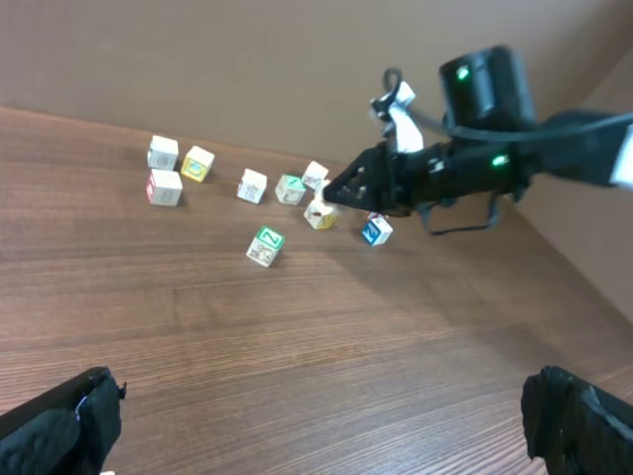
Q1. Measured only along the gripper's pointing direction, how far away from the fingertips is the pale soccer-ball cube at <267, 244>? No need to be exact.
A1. Approximately 0.36 meters.

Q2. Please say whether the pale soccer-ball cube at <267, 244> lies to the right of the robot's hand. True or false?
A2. False.

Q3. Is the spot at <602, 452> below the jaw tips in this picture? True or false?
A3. True.

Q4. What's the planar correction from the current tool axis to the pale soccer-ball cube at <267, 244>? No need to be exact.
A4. Left: 0.07 meters, down: 0.15 meters.

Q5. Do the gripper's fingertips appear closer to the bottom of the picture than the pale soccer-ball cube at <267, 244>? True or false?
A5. True.

